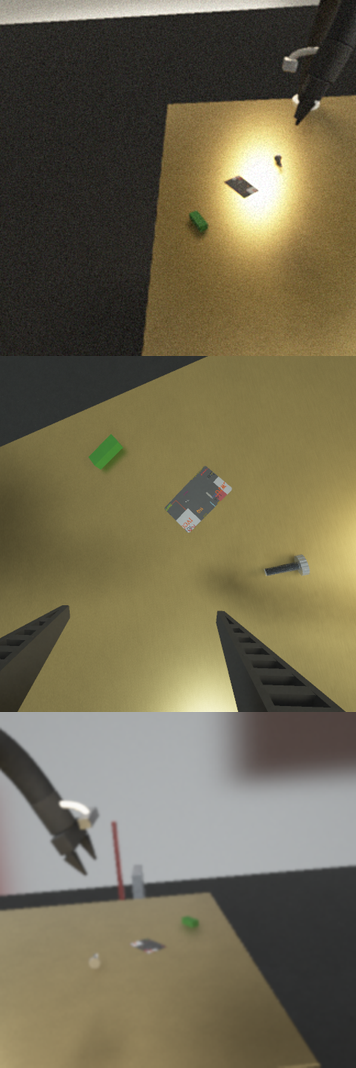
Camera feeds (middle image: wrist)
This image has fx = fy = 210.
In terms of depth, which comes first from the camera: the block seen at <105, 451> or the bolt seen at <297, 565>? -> Checking the block seen at <105, 451> against the bolt seen at <297, 565>, the one with less depth is the bolt.
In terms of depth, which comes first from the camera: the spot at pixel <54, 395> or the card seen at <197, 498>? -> Checking the spot at pixel <54, 395> against the card seen at <197, 498>, the one with less depth is the card seen at <197, 498>.
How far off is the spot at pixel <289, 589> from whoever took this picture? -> From the viewpoint of this photo, the spot at pixel <289, 589> is 26.6 cm away.
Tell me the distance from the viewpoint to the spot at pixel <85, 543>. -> The depth of the spot at pixel <85, 543> is 34.9 cm.
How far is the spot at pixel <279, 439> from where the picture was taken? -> From the lens, the spot at pixel <279, 439> is about 29.0 cm away.
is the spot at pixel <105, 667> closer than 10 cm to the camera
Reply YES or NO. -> NO
